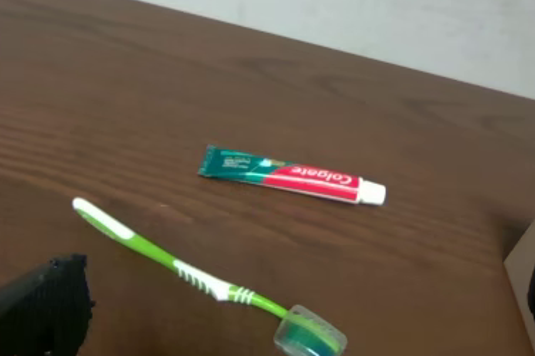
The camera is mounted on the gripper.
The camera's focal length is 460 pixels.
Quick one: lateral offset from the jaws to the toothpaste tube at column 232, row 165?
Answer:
5.3cm left.
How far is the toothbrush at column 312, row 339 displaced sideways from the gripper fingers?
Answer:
0.7cm right.
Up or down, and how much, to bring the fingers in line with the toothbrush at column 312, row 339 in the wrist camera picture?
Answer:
15.1cm down.
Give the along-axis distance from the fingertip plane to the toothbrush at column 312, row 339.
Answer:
10.1cm.
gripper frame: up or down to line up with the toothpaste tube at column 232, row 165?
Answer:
Down.
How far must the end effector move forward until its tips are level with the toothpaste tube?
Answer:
23.5cm.
